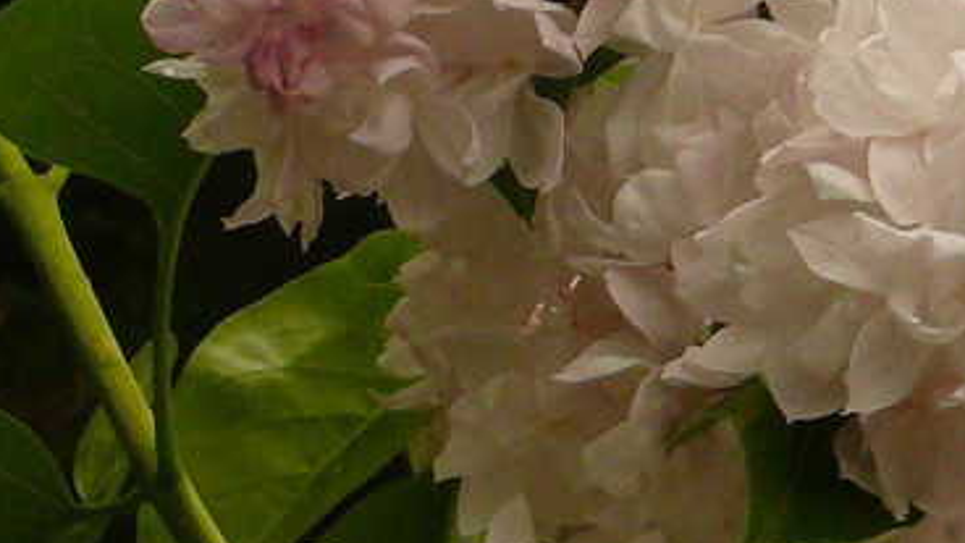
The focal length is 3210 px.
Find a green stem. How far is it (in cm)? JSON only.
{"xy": [163, 323], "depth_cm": 36.0}
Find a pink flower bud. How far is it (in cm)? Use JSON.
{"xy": [213, 14], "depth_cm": 28.3}
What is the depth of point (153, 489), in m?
0.364
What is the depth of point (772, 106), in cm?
29.7
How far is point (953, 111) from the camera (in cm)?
28.1
